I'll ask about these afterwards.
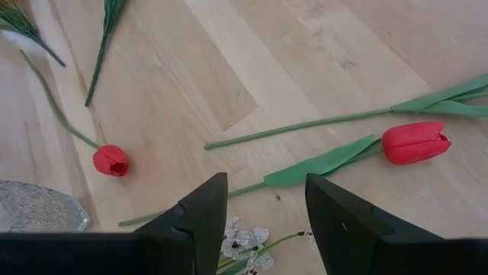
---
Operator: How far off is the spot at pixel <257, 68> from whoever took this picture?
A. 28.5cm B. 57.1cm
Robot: A
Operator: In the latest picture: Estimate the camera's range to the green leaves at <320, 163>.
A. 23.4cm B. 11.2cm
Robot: A
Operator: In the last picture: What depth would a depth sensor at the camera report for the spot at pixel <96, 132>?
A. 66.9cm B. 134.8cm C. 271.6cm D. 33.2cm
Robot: D
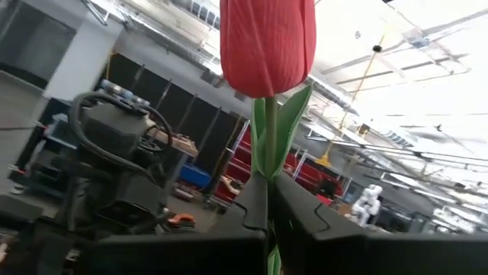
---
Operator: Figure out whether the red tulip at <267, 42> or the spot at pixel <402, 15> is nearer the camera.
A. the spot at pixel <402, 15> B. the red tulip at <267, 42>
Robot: B
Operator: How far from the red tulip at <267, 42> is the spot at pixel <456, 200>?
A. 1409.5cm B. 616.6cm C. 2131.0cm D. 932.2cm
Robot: B
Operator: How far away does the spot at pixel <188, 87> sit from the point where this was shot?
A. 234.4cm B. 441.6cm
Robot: B
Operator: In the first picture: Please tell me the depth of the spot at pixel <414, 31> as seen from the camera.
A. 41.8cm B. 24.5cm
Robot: B
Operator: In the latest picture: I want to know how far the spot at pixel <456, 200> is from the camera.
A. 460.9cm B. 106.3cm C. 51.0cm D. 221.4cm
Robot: A
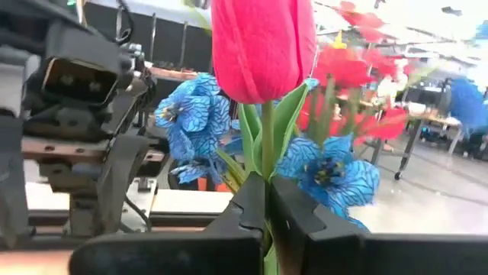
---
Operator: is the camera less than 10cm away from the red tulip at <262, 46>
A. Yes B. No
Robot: A
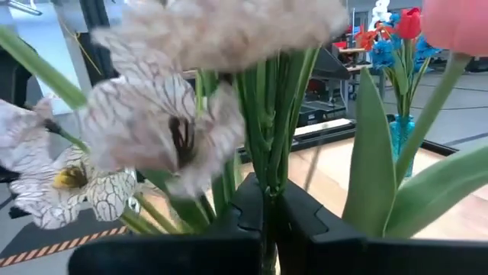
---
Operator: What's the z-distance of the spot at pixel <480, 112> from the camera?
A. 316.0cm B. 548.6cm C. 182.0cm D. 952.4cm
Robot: A
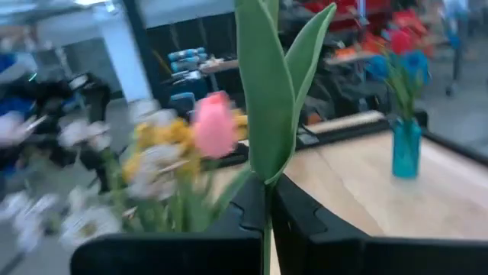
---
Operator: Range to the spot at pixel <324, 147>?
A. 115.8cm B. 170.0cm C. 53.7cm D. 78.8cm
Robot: D
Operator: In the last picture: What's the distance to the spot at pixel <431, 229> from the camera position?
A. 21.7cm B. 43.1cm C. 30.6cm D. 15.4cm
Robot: B
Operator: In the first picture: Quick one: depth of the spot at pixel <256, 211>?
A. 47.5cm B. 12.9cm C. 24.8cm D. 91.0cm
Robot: C
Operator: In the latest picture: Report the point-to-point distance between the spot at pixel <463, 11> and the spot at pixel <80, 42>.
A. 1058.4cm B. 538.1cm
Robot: B
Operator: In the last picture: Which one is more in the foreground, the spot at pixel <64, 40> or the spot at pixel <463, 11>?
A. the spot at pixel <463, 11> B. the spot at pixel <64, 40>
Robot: A
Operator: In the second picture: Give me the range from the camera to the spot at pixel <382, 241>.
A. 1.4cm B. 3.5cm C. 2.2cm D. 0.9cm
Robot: B
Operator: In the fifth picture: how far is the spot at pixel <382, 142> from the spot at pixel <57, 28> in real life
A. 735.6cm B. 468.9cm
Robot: B
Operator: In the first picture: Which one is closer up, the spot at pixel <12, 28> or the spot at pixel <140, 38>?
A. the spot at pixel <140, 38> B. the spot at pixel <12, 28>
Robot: A
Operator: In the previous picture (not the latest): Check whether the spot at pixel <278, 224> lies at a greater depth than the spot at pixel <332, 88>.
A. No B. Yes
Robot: A
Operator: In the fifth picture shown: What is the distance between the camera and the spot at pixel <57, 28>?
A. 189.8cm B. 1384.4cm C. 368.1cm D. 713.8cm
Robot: C
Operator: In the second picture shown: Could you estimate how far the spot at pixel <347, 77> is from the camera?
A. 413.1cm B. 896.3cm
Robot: A
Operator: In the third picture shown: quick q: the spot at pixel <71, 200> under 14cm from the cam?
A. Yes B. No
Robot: B
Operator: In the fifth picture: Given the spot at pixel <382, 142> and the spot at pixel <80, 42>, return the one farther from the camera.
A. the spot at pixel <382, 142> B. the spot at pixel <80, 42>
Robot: B
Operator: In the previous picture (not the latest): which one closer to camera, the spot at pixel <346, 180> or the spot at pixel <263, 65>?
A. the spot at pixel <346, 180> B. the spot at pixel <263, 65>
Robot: B
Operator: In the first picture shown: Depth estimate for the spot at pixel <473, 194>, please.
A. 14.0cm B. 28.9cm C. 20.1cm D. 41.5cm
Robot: C
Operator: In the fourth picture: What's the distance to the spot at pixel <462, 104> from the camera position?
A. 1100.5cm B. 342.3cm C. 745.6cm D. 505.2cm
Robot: B
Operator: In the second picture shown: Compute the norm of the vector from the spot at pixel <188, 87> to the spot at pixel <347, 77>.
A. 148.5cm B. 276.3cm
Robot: B
